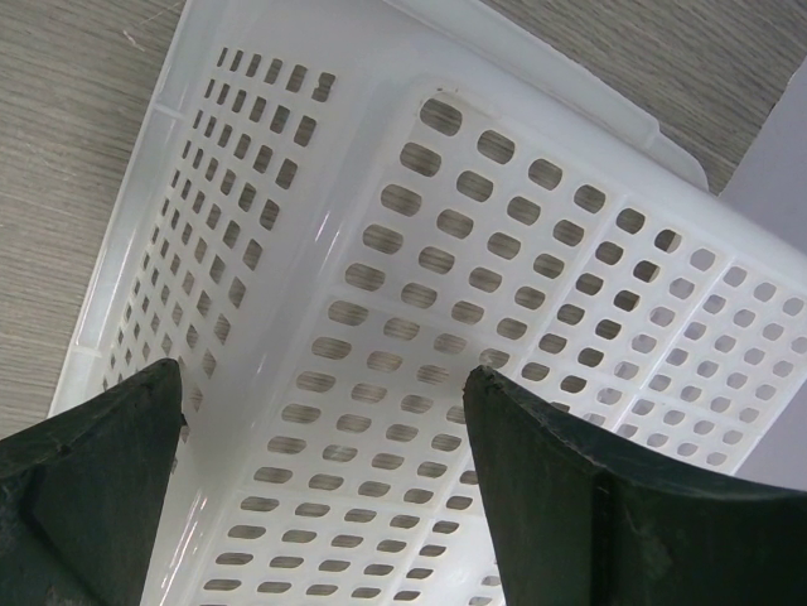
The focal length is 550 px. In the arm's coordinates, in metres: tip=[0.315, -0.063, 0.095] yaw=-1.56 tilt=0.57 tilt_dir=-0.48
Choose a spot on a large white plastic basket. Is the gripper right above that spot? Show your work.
Large white plastic basket: at (407, 213)
Going straight down, the gripper lands at: (321, 375)
Error right in the picture ≈ 0.013 m
Error up in the picture ≈ 0.048 m
Picture right, in the arm's axes = (cos(yaw), sin(yaw)) = (cos(-1.56), sin(-1.56)) = (0.011, -1.000)
Picture up, in the arm's axes = (-sin(yaw), cos(yaw)) = (1.000, 0.011)
Move = error right × picture right + error up × picture up = 0.013 × (0.011, -1.000) + 0.048 × (1.000, 0.011) = (0.048, -0.012) m
New position = tip + move = (0.315, -0.063) + (0.048, -0.012) = (0.363, -0.075) m
Length of the move = √(0.048² + (-0.012)²) = 0.049 m
Lined up (within 0.02 m)? 0.049 ≥ 0.02, so no
